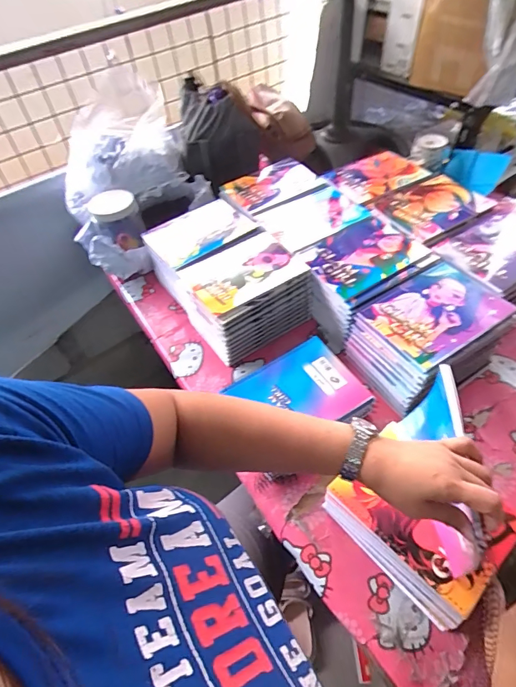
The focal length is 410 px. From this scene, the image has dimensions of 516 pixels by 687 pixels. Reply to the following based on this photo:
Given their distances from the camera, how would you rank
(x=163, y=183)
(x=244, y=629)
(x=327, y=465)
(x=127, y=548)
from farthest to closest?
1. (x=163, y=183)
2. (x=327, y=465)
3. (x=244, y=629)
4. (x=127, y=548)

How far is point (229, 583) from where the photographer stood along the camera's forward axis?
31.2 cm

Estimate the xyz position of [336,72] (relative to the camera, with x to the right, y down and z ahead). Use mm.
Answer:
(226, -781, 1191)

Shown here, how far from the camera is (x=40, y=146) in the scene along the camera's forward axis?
93.4cm

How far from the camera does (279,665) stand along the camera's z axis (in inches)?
11.30

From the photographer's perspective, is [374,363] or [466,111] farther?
[466,111]

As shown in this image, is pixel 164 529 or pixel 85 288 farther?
pixel 85 288

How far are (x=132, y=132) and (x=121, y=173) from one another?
12.5cm

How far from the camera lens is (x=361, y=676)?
3.354 feet

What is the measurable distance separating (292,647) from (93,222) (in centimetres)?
83.5

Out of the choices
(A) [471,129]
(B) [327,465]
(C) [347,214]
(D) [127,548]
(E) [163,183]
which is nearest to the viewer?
(D) [127,548]

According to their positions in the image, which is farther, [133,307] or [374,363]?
[133,307]

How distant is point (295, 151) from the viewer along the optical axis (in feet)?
3.691

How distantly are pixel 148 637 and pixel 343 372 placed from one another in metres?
0.512

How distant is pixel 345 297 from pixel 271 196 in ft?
1.308

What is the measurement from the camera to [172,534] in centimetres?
30.2

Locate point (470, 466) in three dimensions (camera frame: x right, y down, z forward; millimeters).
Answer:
(206, 119, 399)

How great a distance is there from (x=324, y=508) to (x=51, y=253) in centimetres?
91.1

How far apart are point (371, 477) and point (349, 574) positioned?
213mm

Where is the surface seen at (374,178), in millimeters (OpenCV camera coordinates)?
(266, -379, 946)

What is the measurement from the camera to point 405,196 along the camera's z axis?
2.858ft

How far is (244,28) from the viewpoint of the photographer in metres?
1.069

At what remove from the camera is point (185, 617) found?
0.862ft
